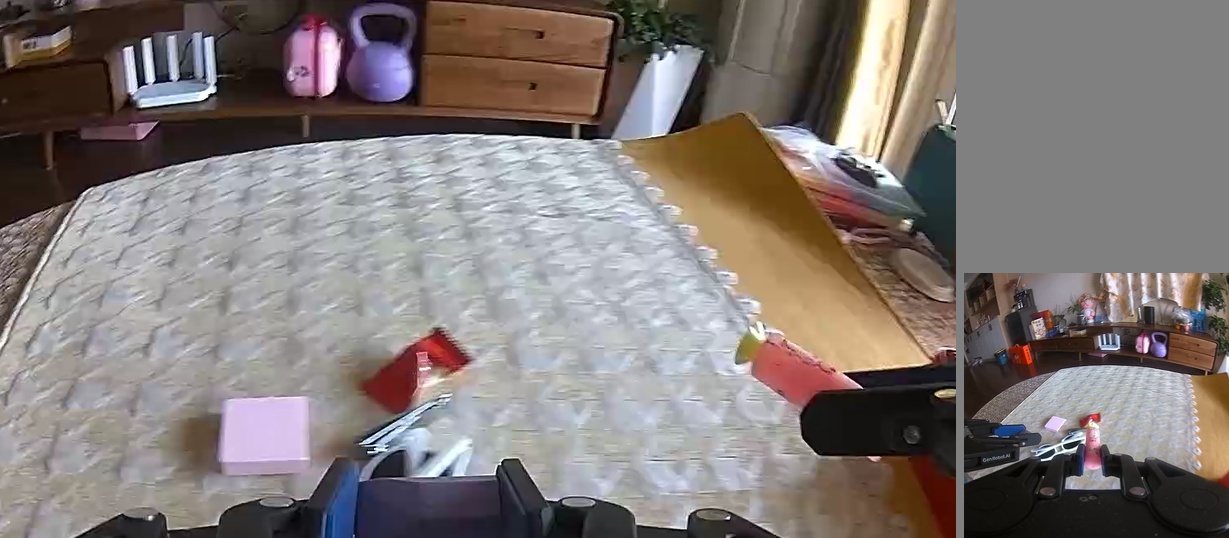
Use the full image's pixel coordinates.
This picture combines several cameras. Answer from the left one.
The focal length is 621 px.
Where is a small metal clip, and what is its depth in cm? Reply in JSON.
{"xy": [404, 424], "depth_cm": 31.0}
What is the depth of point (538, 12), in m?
1.45
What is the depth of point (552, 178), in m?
0.56
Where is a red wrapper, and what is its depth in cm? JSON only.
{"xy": [417, 366], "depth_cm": 32.9}
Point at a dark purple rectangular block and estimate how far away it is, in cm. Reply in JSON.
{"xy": [429, 519], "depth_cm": 13.3}
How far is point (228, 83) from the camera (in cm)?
165.4
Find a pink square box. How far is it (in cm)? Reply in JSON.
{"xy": [266, 436], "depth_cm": 29.4}
